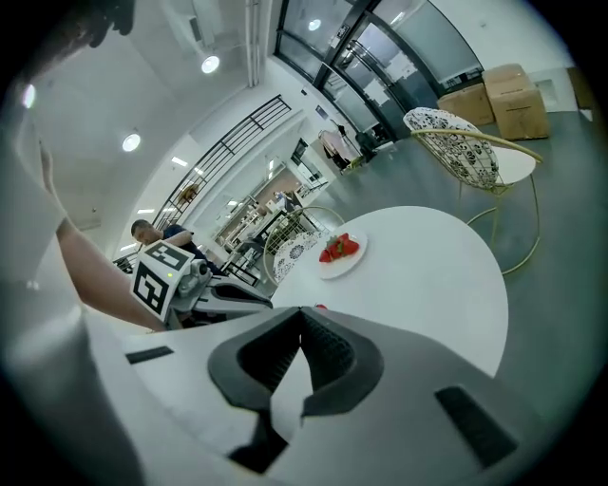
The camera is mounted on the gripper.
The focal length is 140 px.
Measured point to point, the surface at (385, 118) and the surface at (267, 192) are 4.20 m apart.
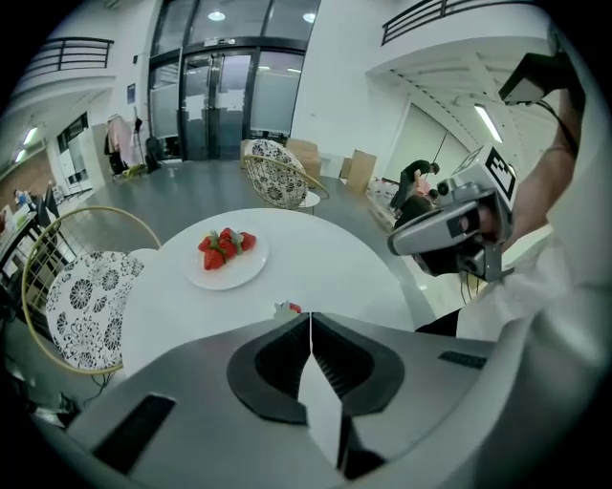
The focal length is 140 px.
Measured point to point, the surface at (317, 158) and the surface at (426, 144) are 3.40 m apart.
